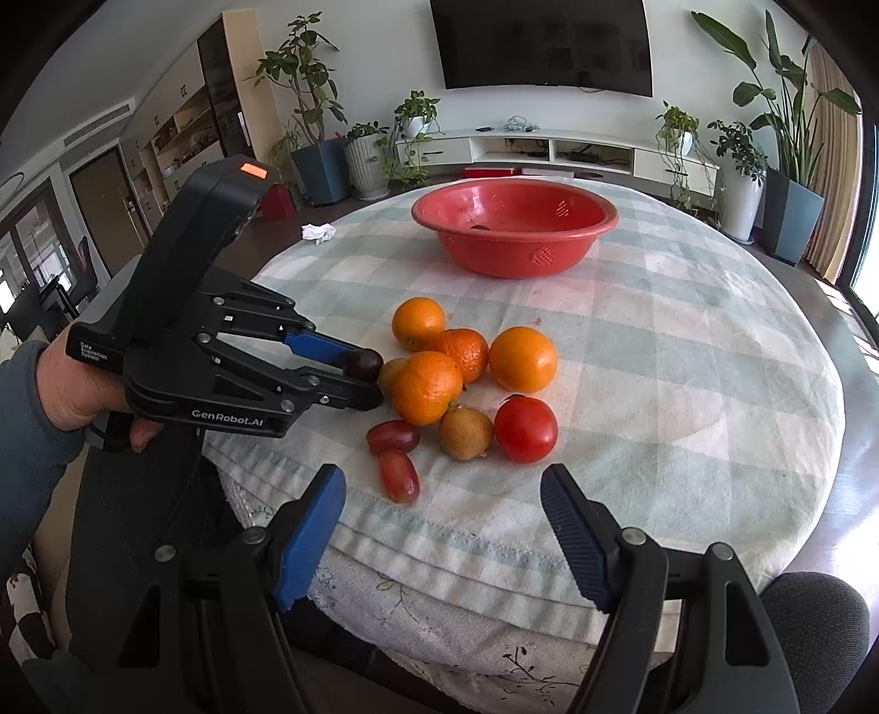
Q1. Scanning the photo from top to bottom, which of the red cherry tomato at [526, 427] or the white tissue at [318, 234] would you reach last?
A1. the red cherry tomato

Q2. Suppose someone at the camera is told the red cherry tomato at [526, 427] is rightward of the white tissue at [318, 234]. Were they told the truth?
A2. yes

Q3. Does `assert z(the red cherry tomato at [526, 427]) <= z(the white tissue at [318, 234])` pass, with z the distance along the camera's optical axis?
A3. yes

